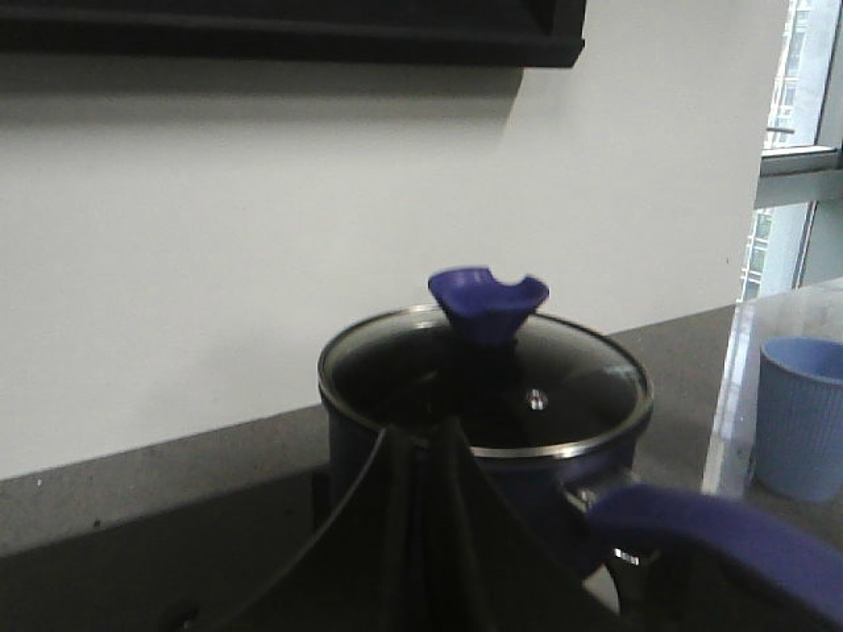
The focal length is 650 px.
**Which half of a non-mirrored copy of this photo contains the pale blue ribbed cup, right or left?**
right

**If the pale blue ribbed cup started tipping sideways toward the blue dish-shaped lid knob, which side of the pale blue ribbed cup, left or right as the camera sees it, would need a brace?**
left

